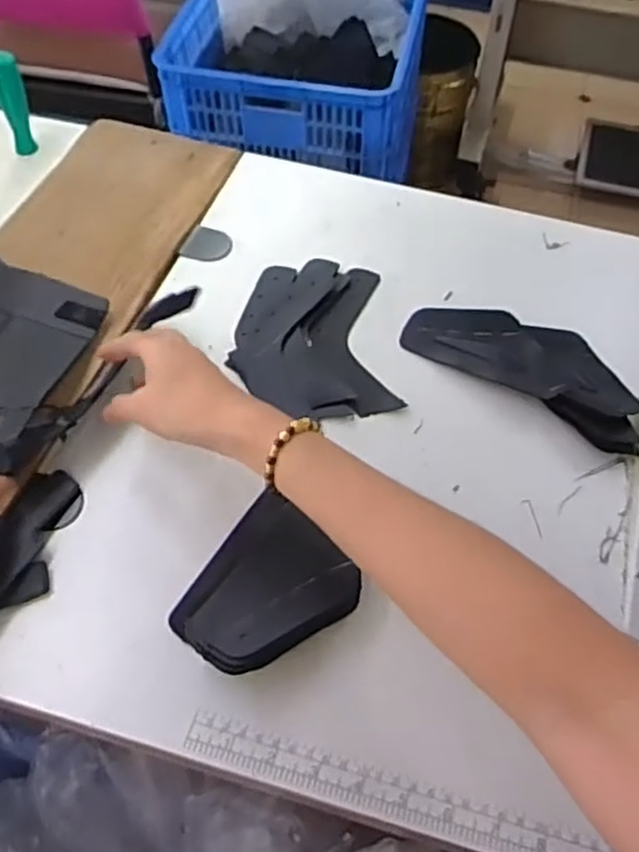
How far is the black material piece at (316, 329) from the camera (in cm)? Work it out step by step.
Edges: (263, 271), (404, 407)
True size ≈ 15.9 cm
Size in pixels = √((404 - 263)² + (407 - 271)²) = 196 px
Focal length ≈ 710 px
Depth = focal length × true size / size in pixels = 710 × 15.9 / 196 = 57.6 cm
